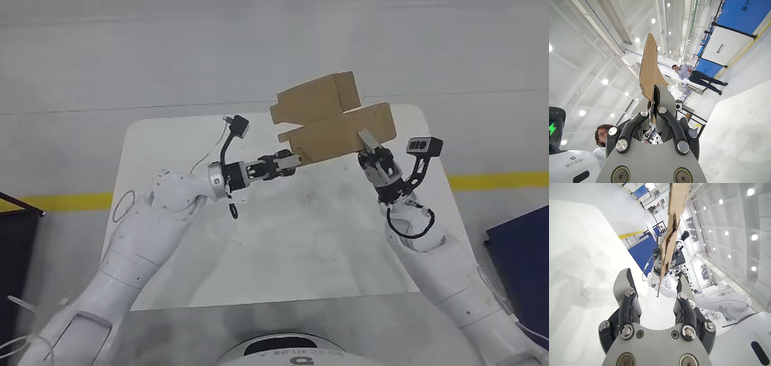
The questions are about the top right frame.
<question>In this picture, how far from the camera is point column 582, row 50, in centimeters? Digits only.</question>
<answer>234.5</answer>
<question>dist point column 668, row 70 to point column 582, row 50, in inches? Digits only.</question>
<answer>110.4</answer>
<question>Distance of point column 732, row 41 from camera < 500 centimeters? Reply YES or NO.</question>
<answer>YES.</answer>
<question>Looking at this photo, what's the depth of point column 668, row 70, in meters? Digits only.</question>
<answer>3.237</answer>
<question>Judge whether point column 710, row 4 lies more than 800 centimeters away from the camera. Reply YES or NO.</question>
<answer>NO.</answer>
